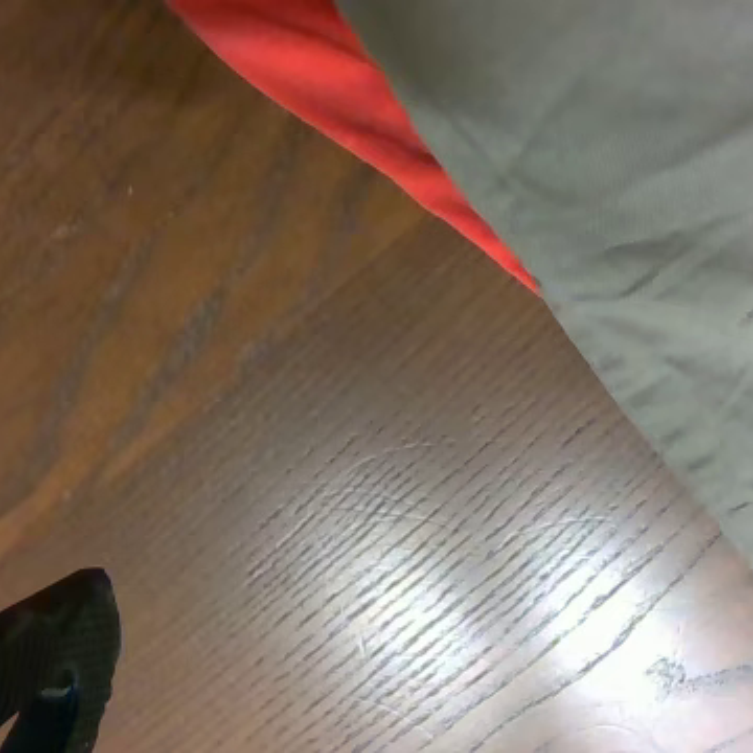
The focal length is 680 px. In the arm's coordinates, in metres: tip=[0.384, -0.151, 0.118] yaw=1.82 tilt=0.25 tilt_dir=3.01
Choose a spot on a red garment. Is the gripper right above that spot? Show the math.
Red garment: at (281, 40)
Where the gripper would land: (410, 406)
Offset right in the picture ≈ -0.034 m
Offset up in the picture ≈ 0.105 m
Picture right, in the arm's axes = (cos(yaw), sin(yaw)) = (cos(1.82), sin(1.82)) = (-0.247, 0.969)
Picture up, in the arm's axes = (-sin(yaw), cos(yaw)) = (-0.969, -0.247)
Move = offset right * picture right + offset up * picture up = -0.034 * (-0.247, 0.969) + 0.105 * (-0.969, -0.247) = (-0.093, -0.059) m
Target = tip + move = (0.384, -0.151) + (-0.093, -0.059) = (0.291, -0.210) m
Length of the move = sqrt((-0.093)^2 + (-0.059)^2) = 0.110 m
Lined up (within 0.02 m)? 0.110 >= 0.02, so no
